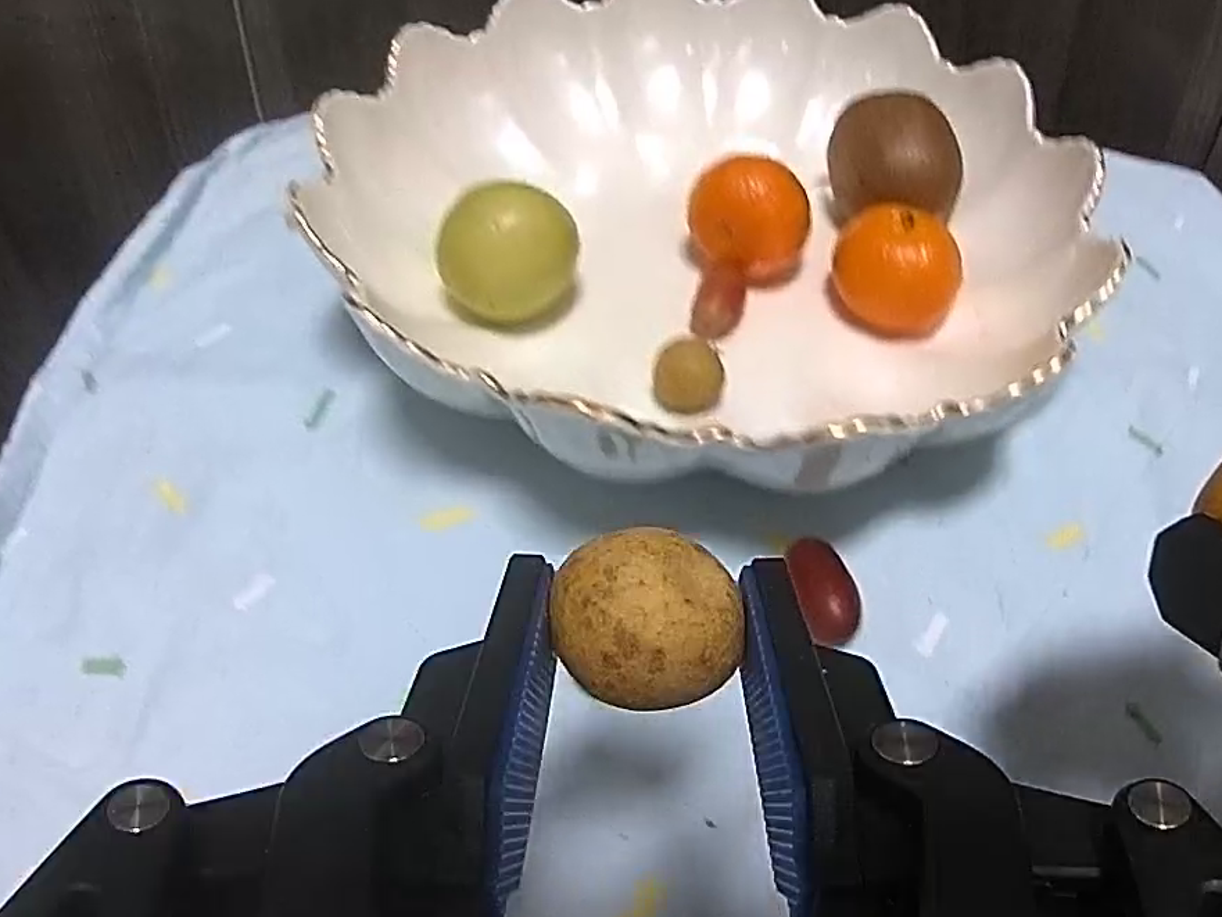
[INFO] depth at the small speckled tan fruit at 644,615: 10.1cm
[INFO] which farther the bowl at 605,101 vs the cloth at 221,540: the bowl
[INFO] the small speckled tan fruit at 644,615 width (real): 2.5cm
